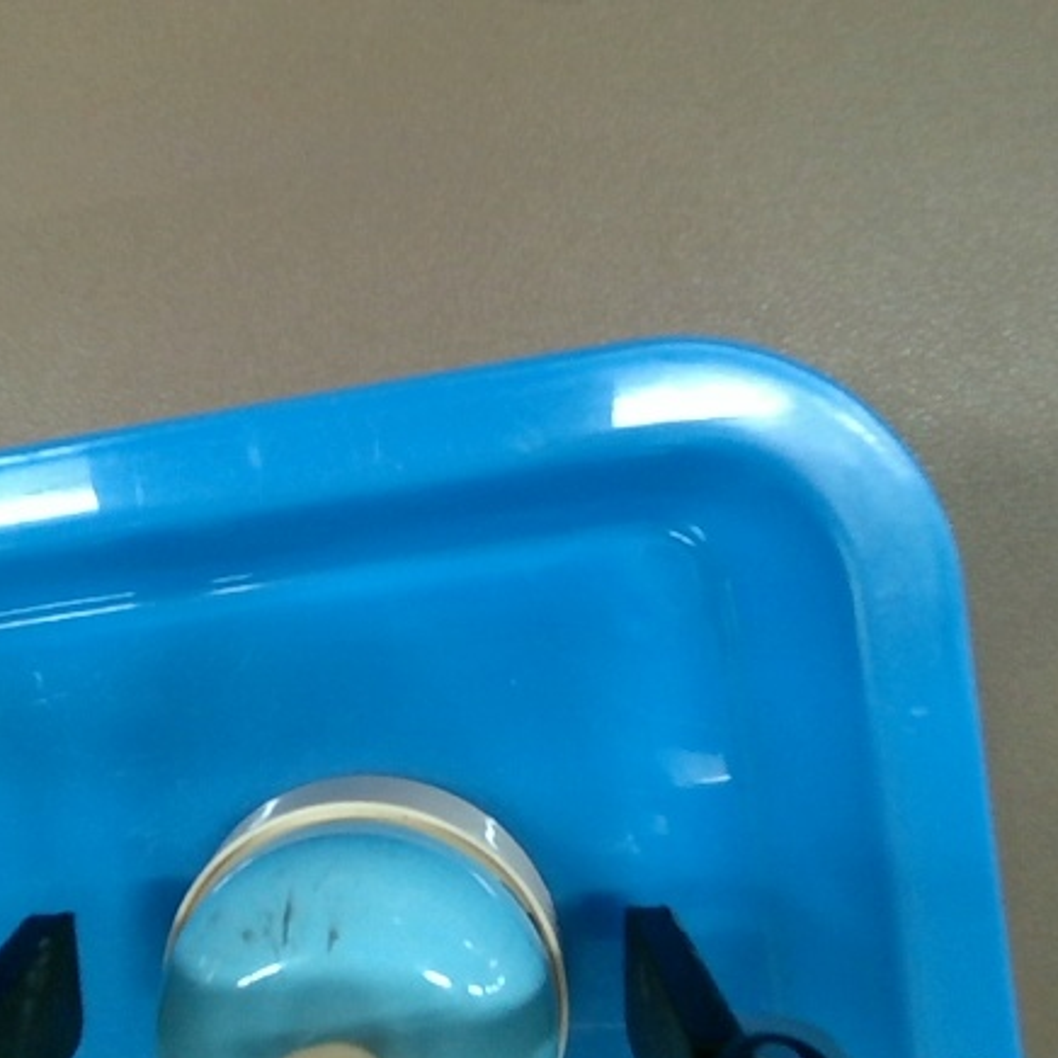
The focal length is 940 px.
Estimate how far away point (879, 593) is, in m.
0.12
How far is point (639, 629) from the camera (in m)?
0.15
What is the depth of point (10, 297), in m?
0.16
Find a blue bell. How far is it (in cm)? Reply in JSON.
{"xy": [367, 986], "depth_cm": 12.2}
